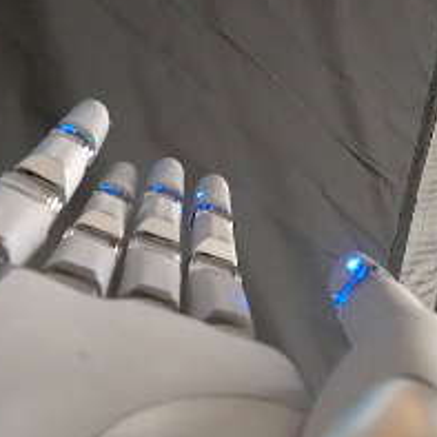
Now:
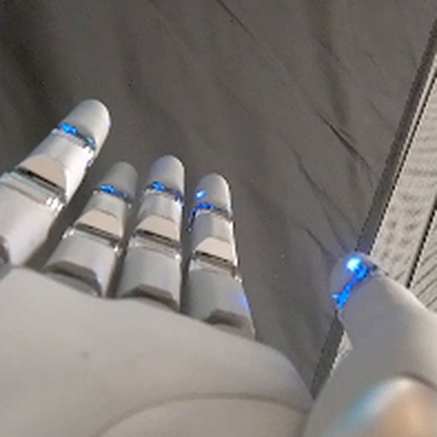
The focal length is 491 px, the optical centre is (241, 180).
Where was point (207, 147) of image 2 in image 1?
[229, 187]
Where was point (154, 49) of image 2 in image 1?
[170, 96]
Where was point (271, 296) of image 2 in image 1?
[302, 319]
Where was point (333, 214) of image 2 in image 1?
[361, 237]
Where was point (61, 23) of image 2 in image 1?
[78, 81]
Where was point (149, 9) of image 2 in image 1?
[162, 58]
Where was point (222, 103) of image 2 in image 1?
[241, 141]
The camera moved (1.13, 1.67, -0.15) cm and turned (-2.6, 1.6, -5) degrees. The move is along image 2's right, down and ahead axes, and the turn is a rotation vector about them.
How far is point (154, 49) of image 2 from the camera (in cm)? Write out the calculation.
In image 1: (170, 96)
Lens distortion: small, but non-square pixels can throw off triangulation
Depth: about 59.1 cm
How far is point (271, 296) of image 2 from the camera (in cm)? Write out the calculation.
In image 1: (302, 319)
Lens distortion: small, but non-square pixels can throw off triangulation
Depth: about 70.2 cm
